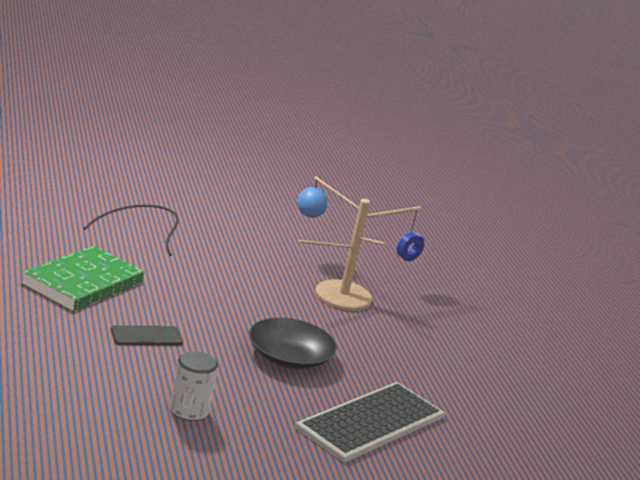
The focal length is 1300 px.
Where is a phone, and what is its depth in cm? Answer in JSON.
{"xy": [146, 335], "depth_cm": 262.7}
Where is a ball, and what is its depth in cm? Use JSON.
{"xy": [312, 202], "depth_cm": 299.3}
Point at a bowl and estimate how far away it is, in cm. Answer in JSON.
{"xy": [292, 342], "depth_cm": 272.8}
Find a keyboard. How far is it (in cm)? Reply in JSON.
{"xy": [369, 421], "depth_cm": 248.3}
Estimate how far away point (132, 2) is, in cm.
484.4
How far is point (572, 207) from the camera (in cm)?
380.4
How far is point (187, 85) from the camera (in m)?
4.109
